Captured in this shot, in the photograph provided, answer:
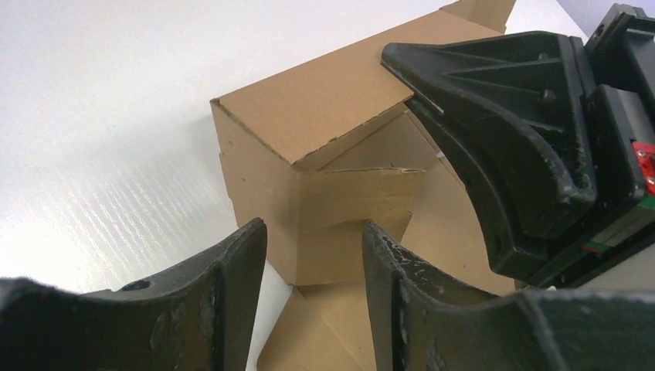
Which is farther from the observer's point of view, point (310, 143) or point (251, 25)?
point (251, 25)

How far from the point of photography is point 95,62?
8.14 inches

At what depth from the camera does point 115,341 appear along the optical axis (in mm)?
48

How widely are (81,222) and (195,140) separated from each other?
7.7 centimetres

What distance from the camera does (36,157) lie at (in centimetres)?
17.5

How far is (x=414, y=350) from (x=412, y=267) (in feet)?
0.10

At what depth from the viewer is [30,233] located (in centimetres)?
16.2

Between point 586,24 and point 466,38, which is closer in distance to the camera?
point 466,38

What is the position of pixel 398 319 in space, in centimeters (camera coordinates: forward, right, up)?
(7.4, 1.6, -2.9)

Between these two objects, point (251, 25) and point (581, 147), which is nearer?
point (581, 147)

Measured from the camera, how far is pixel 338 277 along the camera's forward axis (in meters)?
0.17

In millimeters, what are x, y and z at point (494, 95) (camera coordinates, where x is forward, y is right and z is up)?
(141, 72, 39)

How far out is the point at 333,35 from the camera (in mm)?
300

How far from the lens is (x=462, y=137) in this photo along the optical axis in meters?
0.14

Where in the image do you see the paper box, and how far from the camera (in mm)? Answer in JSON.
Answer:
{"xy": [308, 123], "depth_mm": 137}

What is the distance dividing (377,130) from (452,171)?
7.5cm

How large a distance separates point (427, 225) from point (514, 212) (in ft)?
0.44

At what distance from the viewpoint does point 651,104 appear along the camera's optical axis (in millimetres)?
104
